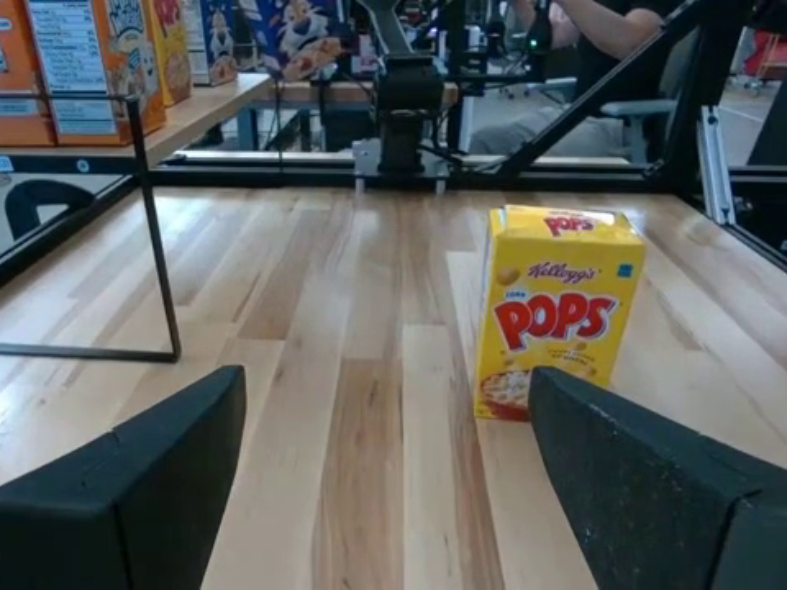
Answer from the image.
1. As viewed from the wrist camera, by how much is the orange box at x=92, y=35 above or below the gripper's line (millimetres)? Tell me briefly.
It's 94 mm up.
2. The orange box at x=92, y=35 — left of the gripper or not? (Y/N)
Y.
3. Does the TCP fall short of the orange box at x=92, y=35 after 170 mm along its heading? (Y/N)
Y.
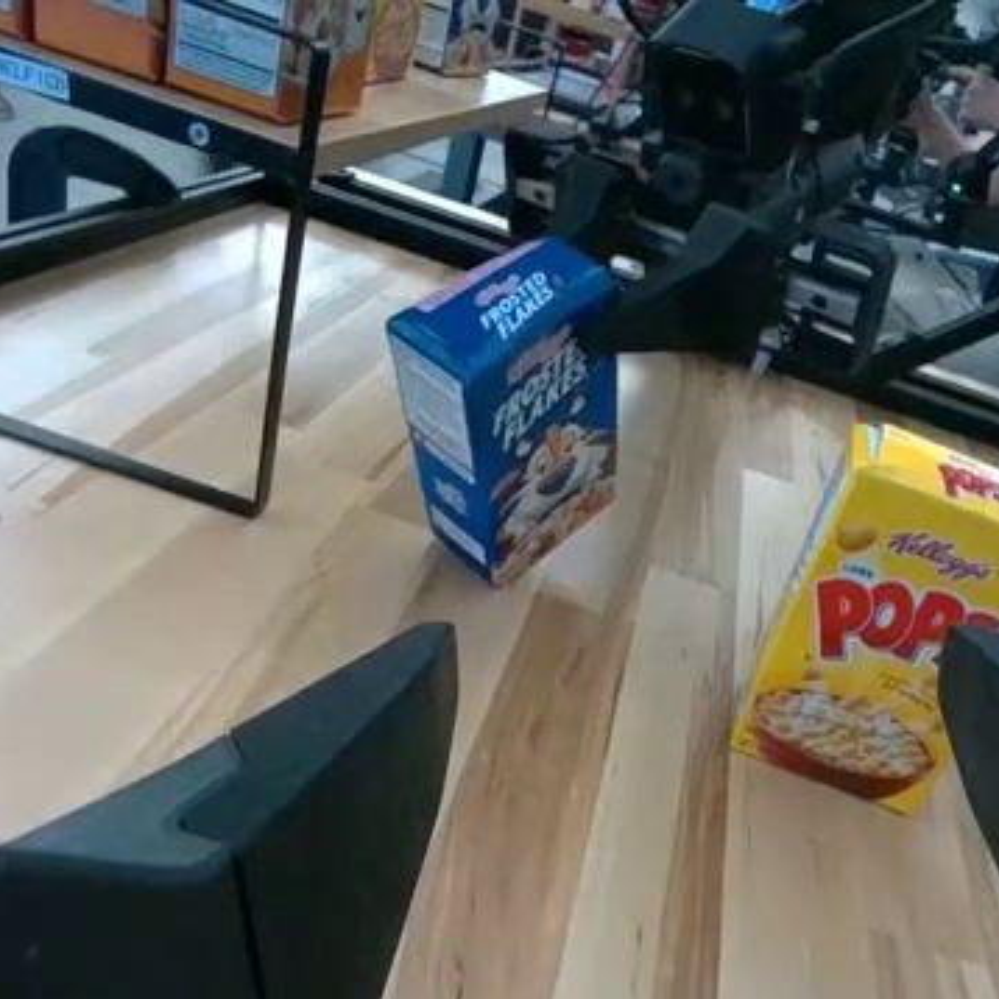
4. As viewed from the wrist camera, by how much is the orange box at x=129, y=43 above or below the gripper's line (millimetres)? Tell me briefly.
It's 101 mm up.
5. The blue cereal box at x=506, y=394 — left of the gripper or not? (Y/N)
Y.
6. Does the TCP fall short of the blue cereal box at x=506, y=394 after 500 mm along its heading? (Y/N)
N.
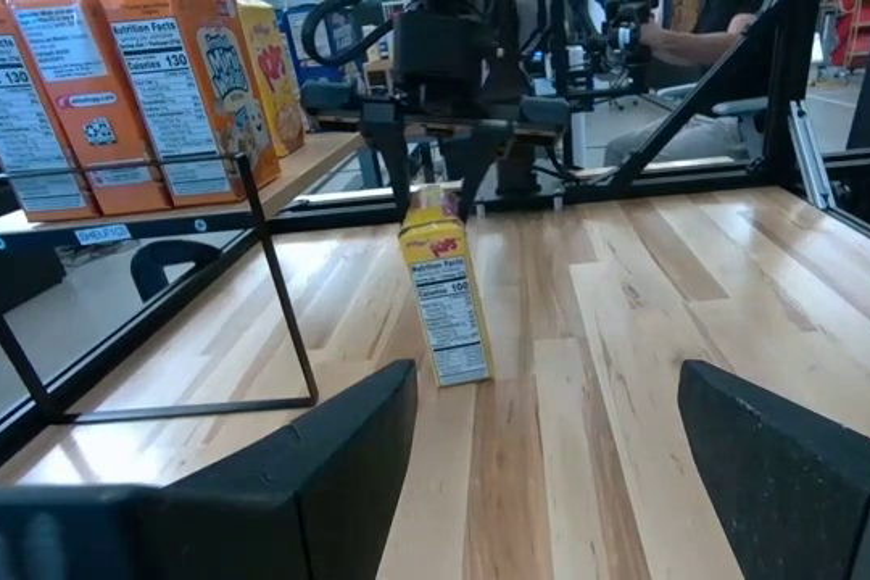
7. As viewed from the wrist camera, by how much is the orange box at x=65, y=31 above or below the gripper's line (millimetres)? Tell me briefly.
It's 94 mm up.
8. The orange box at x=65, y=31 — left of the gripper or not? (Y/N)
Y.
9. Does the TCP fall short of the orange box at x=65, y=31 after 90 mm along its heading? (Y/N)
Y.
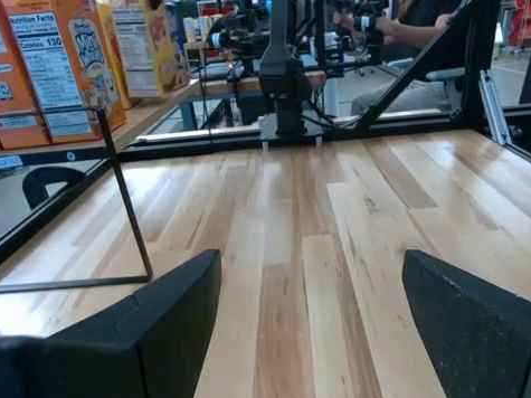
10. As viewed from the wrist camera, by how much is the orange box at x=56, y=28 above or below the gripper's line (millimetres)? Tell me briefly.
It's 90 mm up.
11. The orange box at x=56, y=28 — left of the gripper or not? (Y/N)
Y.
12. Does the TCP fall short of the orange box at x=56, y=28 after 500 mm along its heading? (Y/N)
N.
